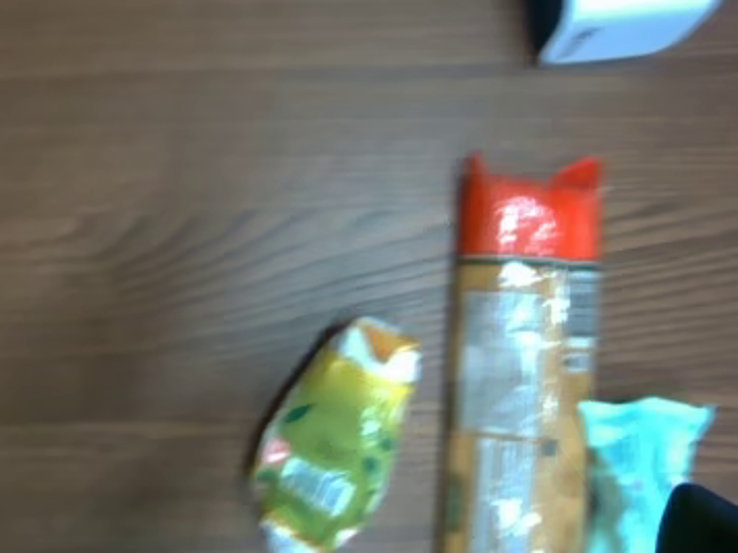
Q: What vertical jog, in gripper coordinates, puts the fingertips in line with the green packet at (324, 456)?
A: 17.5 centimetres down.
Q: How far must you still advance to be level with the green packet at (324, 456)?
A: About 21.9 centimetres.
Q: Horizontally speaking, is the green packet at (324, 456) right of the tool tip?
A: Yes.
